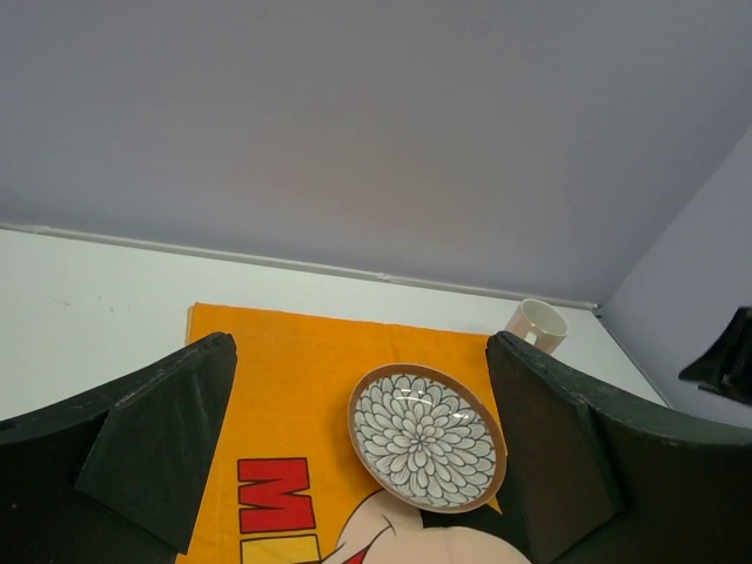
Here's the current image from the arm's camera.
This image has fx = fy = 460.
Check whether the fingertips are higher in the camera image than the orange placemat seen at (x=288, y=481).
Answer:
Yes.
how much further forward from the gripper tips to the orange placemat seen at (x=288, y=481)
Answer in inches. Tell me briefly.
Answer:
2.5 inches in the pointing direction.
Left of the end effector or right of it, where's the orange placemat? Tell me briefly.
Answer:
Pretty sure it's left.
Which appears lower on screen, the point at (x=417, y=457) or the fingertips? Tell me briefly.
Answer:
In the 2D image, the point at (x=417, y=457) appears lower than the fingertips.
